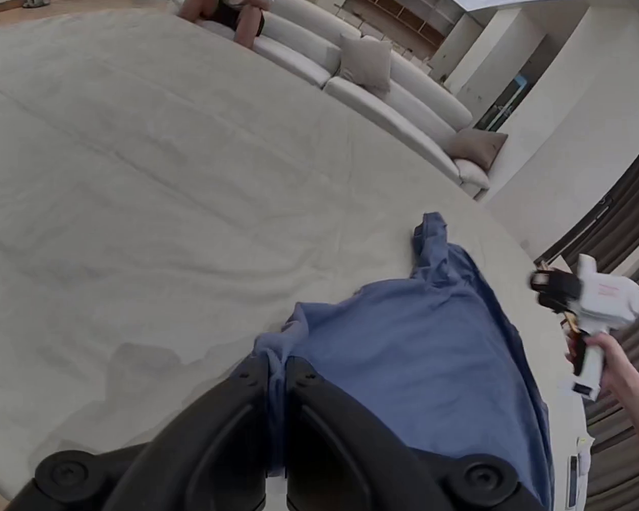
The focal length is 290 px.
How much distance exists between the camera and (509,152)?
1758 mm

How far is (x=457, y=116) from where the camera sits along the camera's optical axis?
83.36 inches

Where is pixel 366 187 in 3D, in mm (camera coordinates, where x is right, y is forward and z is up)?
(92, 540, 128)

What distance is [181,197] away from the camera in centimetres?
28.2

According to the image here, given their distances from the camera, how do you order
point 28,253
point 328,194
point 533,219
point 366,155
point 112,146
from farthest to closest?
1. point 533,219
2. point 366,155
3. point 328,194
4. point 112,146
5. point 28,253

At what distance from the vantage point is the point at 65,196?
19.9cm

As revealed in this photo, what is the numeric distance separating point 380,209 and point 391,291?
219mm

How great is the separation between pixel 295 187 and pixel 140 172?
0.701 ft

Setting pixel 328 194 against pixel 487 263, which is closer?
pixel 328 194

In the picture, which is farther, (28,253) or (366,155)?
(366,155)

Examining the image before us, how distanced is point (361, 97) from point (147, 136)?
1731 millimetres

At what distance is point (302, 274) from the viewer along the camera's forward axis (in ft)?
1.04

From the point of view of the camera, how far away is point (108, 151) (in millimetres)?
257

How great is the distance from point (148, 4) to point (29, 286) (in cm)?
427.8

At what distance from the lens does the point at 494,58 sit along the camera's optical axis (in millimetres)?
2612

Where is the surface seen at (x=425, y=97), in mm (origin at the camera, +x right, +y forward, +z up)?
(914, 2072, 1275)

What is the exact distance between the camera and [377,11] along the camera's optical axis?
4060mm

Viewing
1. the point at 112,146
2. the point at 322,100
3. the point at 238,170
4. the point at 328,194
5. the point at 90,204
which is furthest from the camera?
the point at 322,100

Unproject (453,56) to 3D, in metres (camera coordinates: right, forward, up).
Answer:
(2.673, 4.261, 3.646)

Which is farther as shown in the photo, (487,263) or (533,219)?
(533,219)

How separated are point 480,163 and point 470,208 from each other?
1208mm

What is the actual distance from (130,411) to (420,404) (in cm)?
24.1

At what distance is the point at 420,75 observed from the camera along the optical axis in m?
2.00
